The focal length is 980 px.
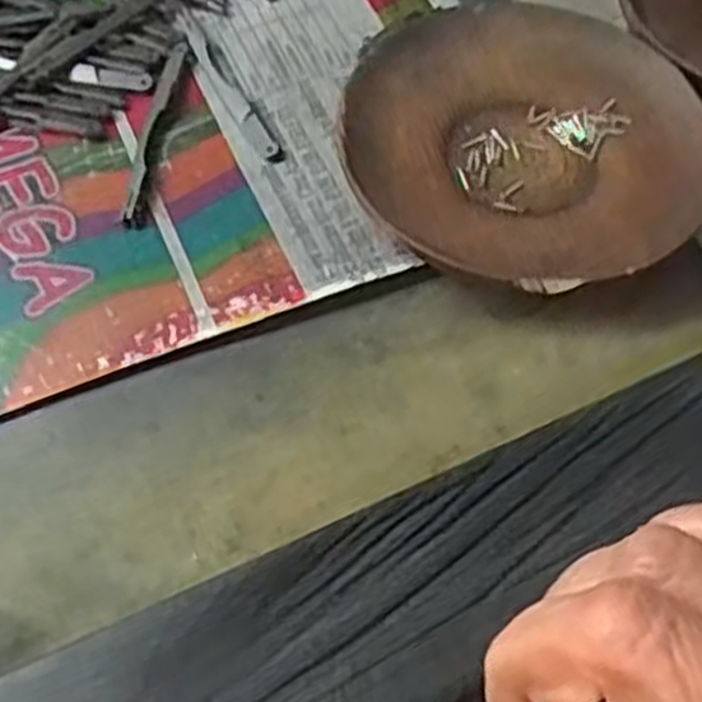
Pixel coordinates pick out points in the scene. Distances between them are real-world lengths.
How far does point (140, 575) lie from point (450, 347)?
0.106 m

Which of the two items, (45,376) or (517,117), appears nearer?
(45,376)

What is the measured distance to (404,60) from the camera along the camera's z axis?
1.050 feet

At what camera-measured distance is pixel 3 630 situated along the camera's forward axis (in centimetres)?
23.9

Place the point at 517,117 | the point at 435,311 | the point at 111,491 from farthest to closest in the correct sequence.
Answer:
the point at 517,117 > the point at 435,311 > the point at 111,491

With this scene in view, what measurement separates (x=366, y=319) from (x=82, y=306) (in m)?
0.084

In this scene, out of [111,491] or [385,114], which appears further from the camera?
[385,114]

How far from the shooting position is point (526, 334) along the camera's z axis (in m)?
0.283

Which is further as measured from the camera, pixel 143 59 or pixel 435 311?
pixel 143 59

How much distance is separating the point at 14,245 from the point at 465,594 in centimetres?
17.3

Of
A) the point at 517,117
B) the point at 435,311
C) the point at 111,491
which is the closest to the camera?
the point at 111,491

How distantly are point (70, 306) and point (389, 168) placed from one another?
104 mm

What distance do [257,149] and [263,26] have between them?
62 millimetres

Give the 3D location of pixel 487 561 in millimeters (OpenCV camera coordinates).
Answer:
(33, 51, 240)

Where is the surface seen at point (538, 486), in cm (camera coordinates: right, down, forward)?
(4.7, 3.4, 24.9)

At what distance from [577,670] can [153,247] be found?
0.186 metres

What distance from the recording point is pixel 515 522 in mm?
245

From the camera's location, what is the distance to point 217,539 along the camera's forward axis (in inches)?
9.93

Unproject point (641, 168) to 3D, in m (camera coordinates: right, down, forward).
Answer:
(0.091, -0.057, 0.303)

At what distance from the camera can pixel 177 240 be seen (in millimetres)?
302

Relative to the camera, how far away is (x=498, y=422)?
269 millimetres

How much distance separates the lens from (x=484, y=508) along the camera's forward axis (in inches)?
9.68

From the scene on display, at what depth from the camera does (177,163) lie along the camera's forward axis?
1.046ft
